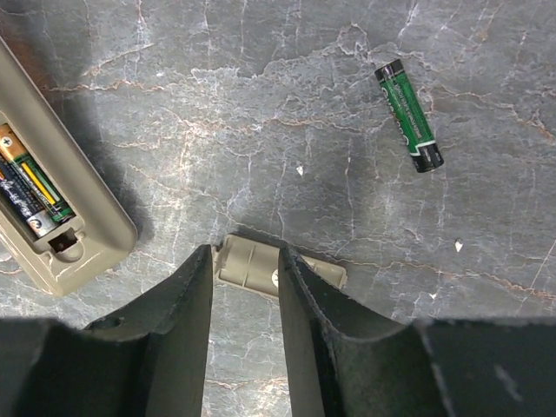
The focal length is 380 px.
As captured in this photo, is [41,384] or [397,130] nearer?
[41,384]

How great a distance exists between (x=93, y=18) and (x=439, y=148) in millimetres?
153

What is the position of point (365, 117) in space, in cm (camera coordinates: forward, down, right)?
(15.1, -3.6, 3.4)

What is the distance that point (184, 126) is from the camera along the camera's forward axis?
0.161m

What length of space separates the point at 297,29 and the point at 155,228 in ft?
0.348

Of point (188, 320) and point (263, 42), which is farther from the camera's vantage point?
point (263, 42)

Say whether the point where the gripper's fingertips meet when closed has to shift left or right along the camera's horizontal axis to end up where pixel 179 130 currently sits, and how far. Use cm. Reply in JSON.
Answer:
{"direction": "left", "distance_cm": 3.0}

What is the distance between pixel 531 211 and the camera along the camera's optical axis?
0.502 ft

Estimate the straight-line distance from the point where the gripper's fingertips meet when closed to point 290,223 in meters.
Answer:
0.027

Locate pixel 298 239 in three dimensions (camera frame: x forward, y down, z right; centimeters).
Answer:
(16.7, 1.4, 0.9)

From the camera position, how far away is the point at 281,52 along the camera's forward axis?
0.489ft

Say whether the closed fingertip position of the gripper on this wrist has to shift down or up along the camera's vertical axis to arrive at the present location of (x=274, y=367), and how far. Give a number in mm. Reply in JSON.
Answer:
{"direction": "down", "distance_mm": 61}

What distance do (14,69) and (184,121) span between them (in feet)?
0.229

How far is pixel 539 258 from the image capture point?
15.7 centimetres

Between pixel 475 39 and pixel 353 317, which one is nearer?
pixel 353 317

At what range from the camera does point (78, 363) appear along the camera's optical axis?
0.126 feet

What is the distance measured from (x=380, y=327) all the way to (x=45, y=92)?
6.83 inches

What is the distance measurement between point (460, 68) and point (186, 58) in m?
0.106

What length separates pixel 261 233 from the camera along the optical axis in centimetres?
16.8

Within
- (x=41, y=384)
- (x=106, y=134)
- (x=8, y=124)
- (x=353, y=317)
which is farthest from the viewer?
(x=106, y=134)

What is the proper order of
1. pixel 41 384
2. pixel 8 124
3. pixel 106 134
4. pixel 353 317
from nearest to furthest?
pixel 41 384
pixel 353 317
pixel 8 124
pixel 106 134

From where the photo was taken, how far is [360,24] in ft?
0.471

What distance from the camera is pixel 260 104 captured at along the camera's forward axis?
0.155m

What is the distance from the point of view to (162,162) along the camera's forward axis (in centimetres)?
16.6

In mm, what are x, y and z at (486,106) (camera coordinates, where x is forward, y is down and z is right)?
(146, -38, 77)

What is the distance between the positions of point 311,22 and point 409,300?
0.401 ft

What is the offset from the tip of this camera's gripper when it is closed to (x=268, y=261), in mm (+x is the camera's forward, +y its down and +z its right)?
(19, 6, 9)
